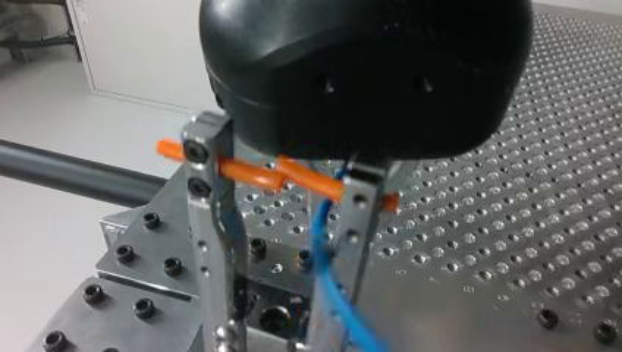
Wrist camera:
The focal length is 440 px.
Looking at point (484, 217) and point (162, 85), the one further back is point (162, 85).
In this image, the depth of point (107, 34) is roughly 153.4 cm.
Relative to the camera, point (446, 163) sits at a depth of 36.5 cm.
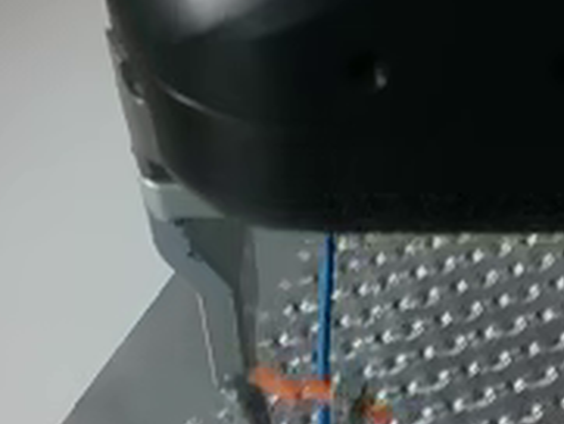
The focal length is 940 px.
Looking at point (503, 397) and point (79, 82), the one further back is point (79, 82).
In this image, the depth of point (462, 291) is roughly 42.1 cm.
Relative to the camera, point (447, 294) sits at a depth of 42.0 cm.
